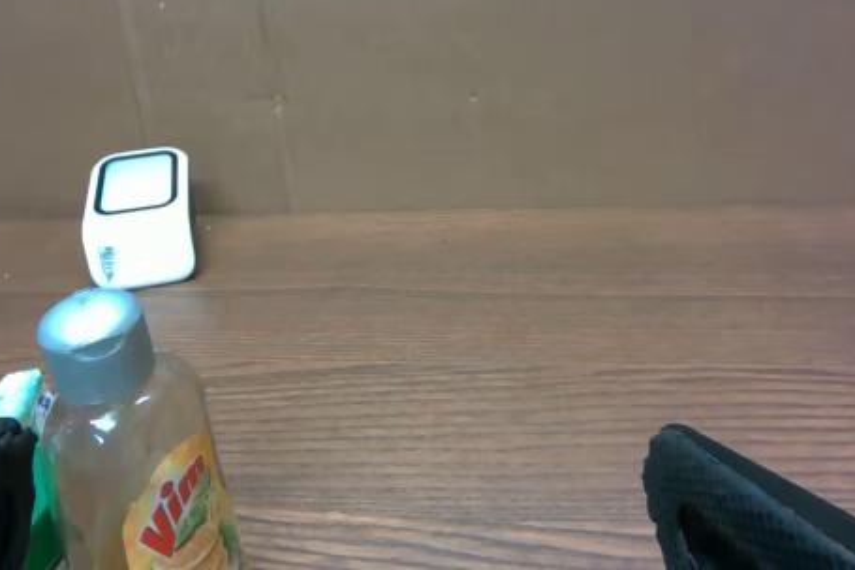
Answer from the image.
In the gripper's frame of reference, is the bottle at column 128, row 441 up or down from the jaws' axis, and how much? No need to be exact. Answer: down 7 centimeters
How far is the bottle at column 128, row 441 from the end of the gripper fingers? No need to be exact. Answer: 12 centimeters
